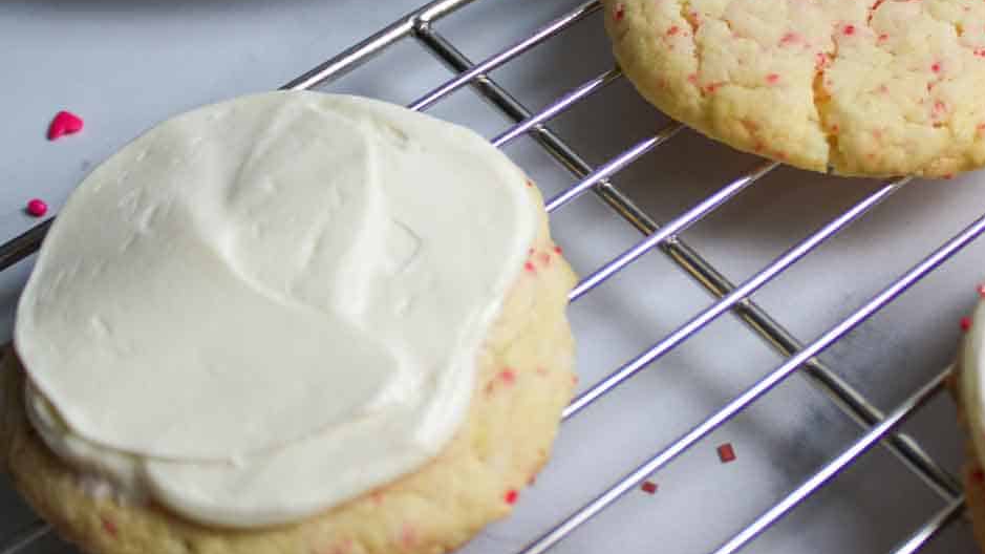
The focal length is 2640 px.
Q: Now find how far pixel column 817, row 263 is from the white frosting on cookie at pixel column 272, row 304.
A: Around 0.080 meters.
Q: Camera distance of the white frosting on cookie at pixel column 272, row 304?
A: Around 0.315 meters.
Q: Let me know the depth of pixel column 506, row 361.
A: Around 0.320 meters.
